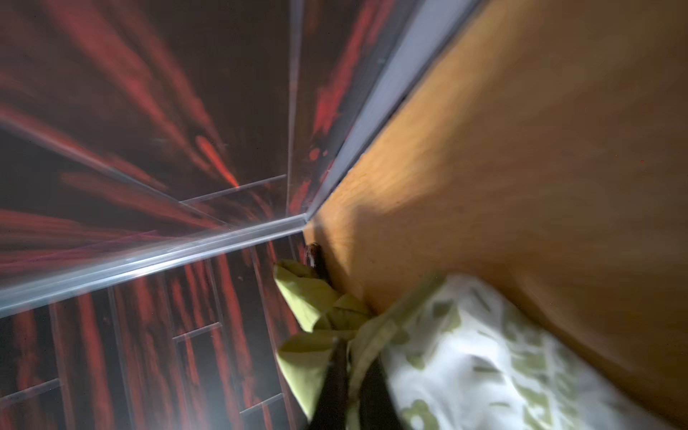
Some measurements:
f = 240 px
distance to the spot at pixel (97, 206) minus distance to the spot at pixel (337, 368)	11.7 cm
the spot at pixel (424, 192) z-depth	10.9 cm
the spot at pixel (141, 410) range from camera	58.3 cm
